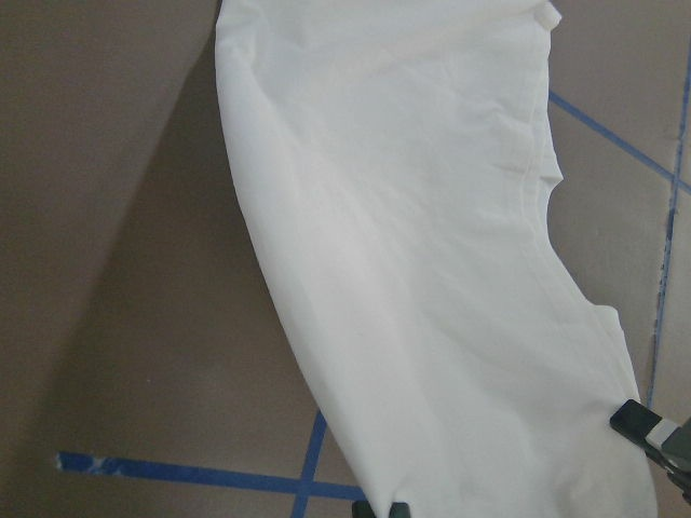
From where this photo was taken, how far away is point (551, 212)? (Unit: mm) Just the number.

496

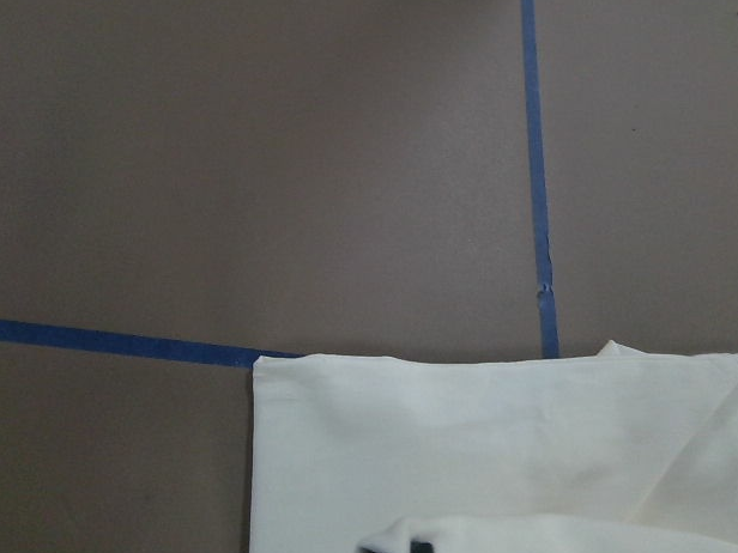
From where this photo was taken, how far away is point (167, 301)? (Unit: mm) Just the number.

280

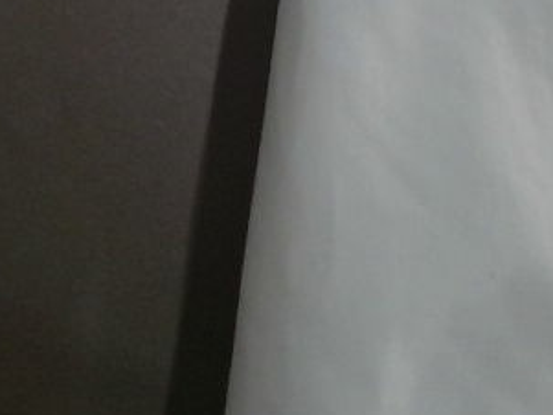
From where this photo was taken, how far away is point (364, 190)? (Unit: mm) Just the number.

193

